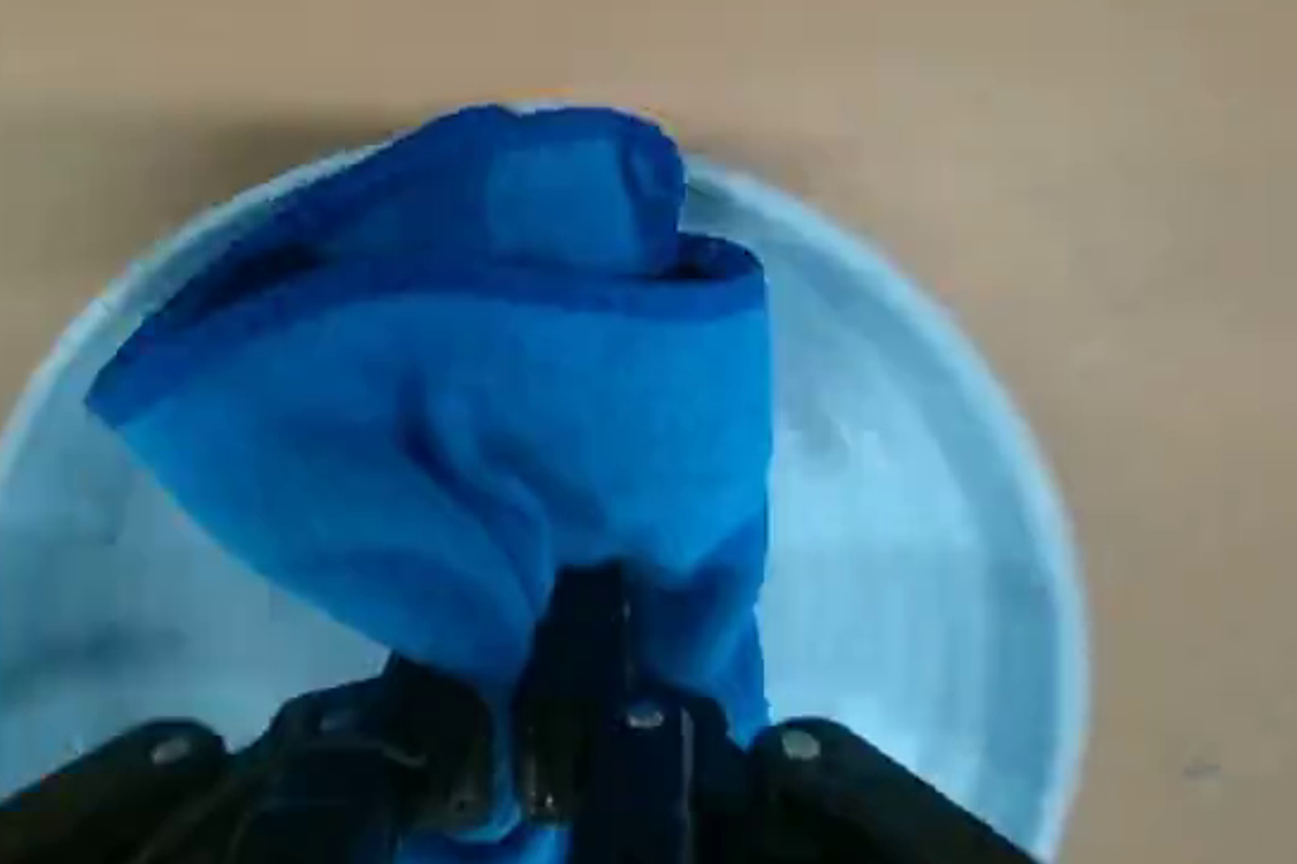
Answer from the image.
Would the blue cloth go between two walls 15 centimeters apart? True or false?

True

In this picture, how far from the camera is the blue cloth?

13.8 centimeters

